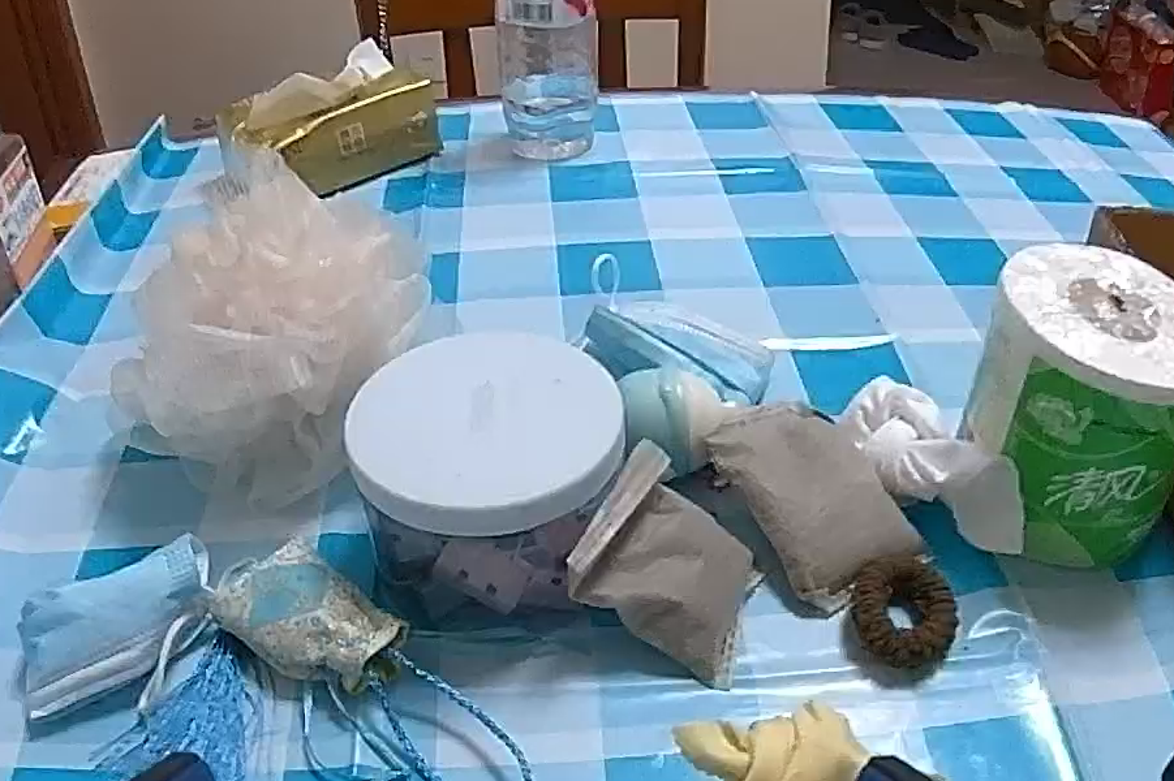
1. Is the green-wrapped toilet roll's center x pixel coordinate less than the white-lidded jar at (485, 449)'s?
no
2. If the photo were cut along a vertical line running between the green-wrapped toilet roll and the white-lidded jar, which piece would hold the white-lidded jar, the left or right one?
left
